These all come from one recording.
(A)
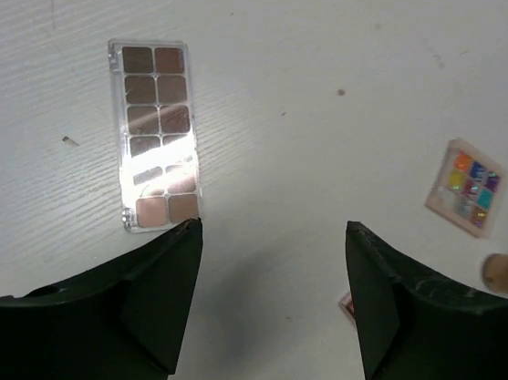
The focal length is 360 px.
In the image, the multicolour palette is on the right.
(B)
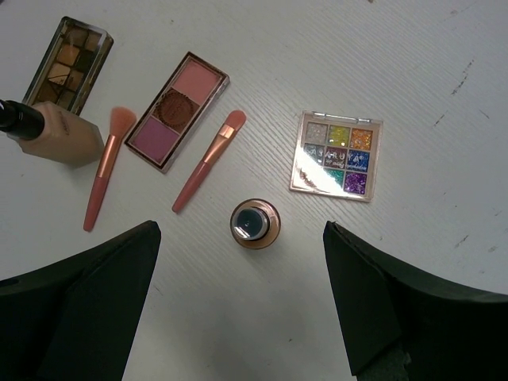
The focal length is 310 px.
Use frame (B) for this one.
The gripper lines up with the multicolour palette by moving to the right.
